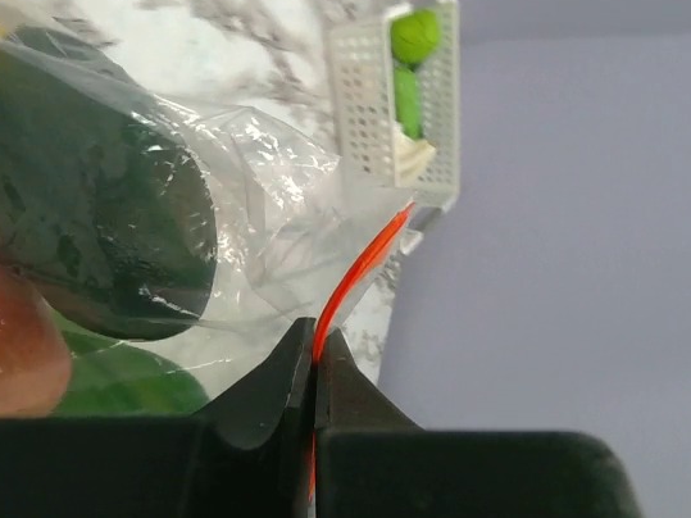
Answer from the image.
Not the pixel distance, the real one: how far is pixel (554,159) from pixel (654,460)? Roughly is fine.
Roughly 47 cm.
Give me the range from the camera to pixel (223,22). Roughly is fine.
Roughly 45 cm.
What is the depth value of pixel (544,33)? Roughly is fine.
81 cm from the camera.
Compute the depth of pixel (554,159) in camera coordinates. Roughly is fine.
The depth is 81 cm.
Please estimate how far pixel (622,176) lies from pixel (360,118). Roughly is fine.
It comes to 43 cm.
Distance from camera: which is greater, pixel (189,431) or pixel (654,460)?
It would be pixel (654,460).
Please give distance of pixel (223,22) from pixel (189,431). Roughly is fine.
Close to 48 cm.
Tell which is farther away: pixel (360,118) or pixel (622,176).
It's pixel (622,176).
